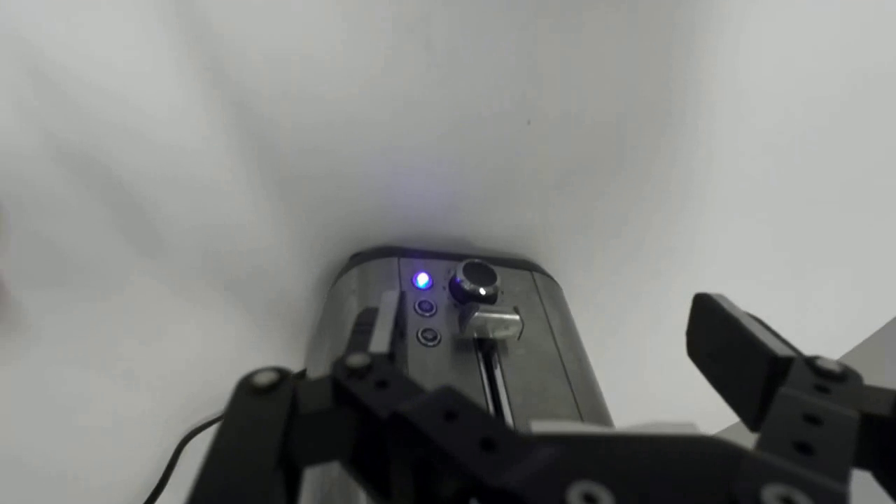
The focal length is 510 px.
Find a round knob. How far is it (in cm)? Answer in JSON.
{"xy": [474, 285], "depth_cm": 27.2}
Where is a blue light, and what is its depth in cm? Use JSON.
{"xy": [421, 278], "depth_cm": 28.7}
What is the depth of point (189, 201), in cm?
28.1
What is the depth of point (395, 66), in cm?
25.0
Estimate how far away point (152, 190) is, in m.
0.28
